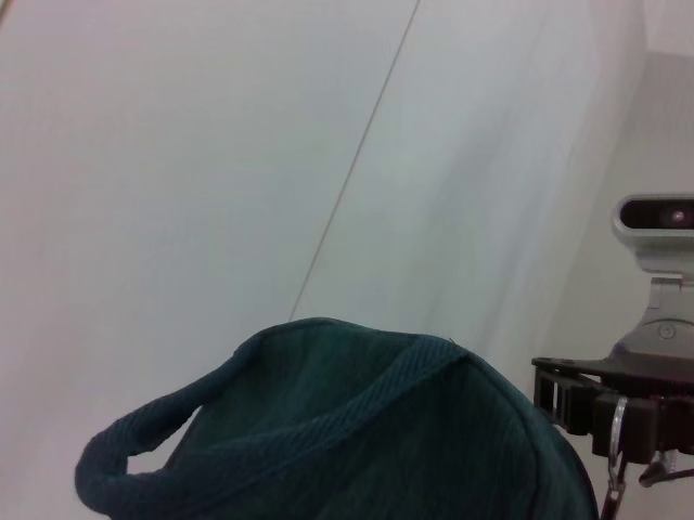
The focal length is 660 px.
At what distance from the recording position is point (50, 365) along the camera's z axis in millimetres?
442

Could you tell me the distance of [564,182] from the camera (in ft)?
4.22

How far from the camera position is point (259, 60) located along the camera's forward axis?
51.9 centimetres

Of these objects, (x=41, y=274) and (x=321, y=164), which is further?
(x=321, y=164)

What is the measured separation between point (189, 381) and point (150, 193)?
177 millimetres

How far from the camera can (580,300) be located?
155.6 centimetres

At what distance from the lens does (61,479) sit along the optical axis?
0.48 m

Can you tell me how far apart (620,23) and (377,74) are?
919 millimetres

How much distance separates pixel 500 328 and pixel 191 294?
80.3 centimetres

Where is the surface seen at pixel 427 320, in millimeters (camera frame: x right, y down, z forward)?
(123, 80, 925)

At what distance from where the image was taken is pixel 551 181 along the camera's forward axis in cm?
120.6

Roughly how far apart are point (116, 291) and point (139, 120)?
120 millimetres

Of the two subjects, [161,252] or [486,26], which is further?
[486,26]

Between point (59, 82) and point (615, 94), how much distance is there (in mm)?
1327

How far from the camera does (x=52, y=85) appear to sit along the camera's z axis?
39.2cm

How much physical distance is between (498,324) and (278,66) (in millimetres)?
788

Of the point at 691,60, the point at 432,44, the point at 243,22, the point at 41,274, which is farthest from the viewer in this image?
the point at 691,60

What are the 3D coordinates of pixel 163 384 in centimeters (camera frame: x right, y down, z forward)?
(-14.3, 9.8, 53.6)

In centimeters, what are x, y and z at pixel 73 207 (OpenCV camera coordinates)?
(-16.9, -3.5, 42.1)

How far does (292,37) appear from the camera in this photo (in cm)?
54.3

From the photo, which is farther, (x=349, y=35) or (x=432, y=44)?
(x=432, y=44)

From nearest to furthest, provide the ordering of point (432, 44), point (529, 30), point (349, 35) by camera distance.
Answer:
point (349, 35), point (432, 44), point (529, 30)

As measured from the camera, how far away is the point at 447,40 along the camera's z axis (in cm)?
75.6
